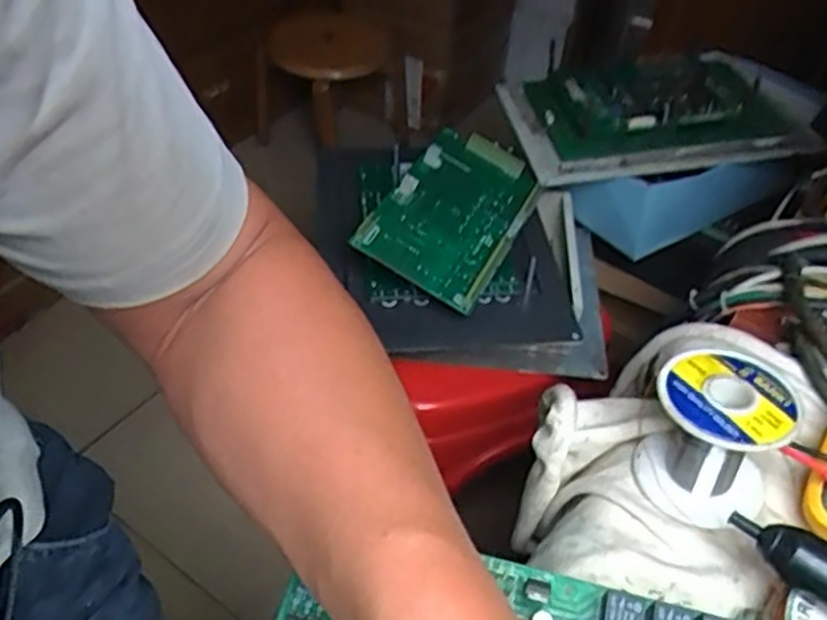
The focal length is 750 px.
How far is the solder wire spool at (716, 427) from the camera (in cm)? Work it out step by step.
Endpoints: (749, 355), (674, 517)
Actual span ≈ 9.0 cm
Span in pixels = √((749 − 674)² + (517 − 355)²) = 179 px
Distance = focal length × actual span ÷ span in pixels = 750 × 9.0 ÷ 179 = 37.7 cm
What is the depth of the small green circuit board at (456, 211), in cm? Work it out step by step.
Endpoints: (493, 141), (407, 281)
Actual span ≈ 15.3 cm
Span in pixels = √((493 − 407)² + (281 − 141)²) = 164 px
Distance = focal length × actual span ÷ span in pixels = 750 × 15.3 ÷ 164 = 70.0 cm
